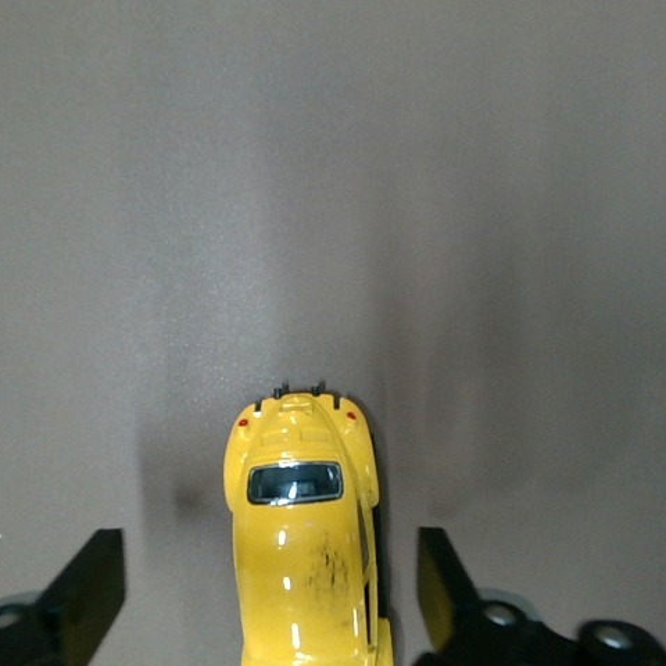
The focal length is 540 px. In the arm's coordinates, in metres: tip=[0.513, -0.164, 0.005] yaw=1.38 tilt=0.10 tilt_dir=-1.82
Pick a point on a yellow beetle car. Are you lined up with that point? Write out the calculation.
Yellow beetle car: at (304, 557)
Where the gripper would land: (271, 542)
Gap right in the image ~ 0.012 m
Gap up in the image ~ 0.004 m
Image right, in the arm's axes = (cos(yaw), sin(yaw)) = (cos(1.38), sin(1.38)) = (0.190, 0.982)
Image up, in the arm's axes = (-sin(yaw), cos(yaw)) = (-0.982, 0.190)
Move = gap right * image right + gap up * image up = 0.012 * (0.190, 0.982) + 0.004 * (-0.982, 0.190) = (-0.002, 0.013) m
Goal = tip + move = (0.513, -0.164) + (-0.002, 0.013) = (0.511, -0.151) m
Length of the move = sqrt((-0.002)**2 + 0.013**2) = 0.013 m
Lined up (within 0.02 m)? 0.013 < 0.02, so yes
